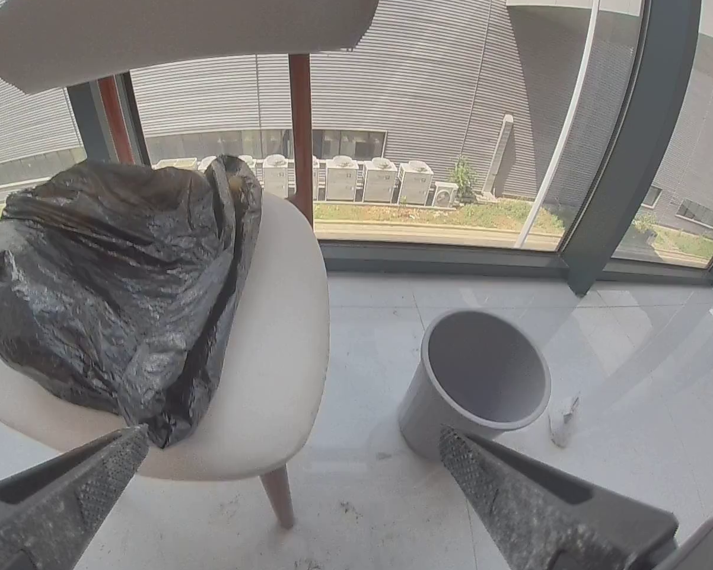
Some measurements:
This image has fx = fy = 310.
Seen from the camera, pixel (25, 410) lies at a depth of 13 centimetres.
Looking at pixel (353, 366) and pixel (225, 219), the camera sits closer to pixel (225, 219).
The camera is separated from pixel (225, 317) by 19 centimetres.
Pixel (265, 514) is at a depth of 45 centimetres.
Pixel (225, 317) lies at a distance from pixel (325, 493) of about 48 centimetres.
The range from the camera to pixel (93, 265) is 20 centimetres.
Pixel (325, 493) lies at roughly 50 centimetres from the camera.
